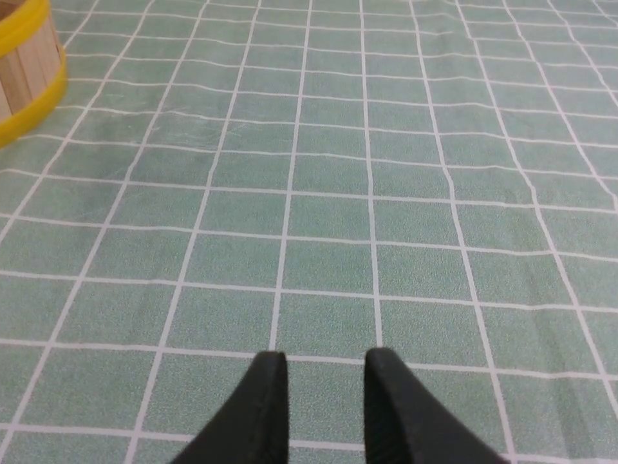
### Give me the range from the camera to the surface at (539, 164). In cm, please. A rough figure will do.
Approx. 33 centimetres

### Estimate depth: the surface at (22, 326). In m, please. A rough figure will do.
Approx. 0.23 metres

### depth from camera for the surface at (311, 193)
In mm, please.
Approx. 306 millimetres

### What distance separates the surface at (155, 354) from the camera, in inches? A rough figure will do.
Approx. 9 inches

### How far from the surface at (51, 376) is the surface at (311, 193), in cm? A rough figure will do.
Approx. 15 centimetres

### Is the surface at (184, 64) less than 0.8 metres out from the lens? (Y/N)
Y

